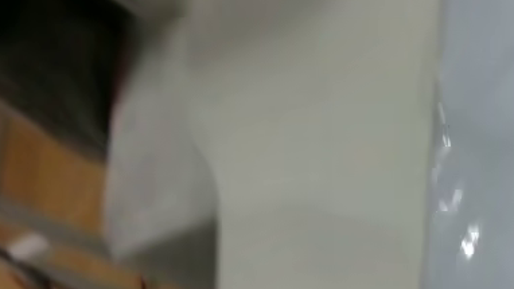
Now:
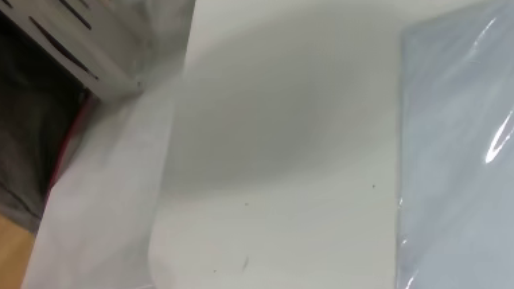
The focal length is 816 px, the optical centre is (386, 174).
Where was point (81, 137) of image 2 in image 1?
[132, 62]
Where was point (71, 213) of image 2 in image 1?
[136, 133]
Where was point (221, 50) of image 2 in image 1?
out of view
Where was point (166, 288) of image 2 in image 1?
[211, 151]
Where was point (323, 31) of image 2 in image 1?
out of view
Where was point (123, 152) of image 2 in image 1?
[172, 68]
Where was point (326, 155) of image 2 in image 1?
[336, 4]
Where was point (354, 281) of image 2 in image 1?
[374, 111]
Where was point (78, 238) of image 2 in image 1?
[146, 155]
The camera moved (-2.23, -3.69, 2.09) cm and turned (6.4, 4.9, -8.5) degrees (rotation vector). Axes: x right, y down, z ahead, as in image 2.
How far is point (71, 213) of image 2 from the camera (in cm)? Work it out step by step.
In image 1: (136, 133)
Lens distortion: small
With the camera's turn undone = (136, 133) rotated by (-6.4, -4.9, 8.5) degrees = (61, 181)
Shift in y = 181 − 213 = -32 px
Pixels from centre = 181 − 174 = 7 px
Depth = (focal length × move down − pixels from centre × move ahead) / shift = (816 × (-3.69) − 7 × 2.09) / (-32) = (-3011.04 − 14.63) / (-32) = -3025.67 / (-32) = 94.6 cm
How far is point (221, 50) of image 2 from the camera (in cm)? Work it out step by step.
In image 1: out of view, so can't triangulate
Estimated depth ≈ 49.9 cm
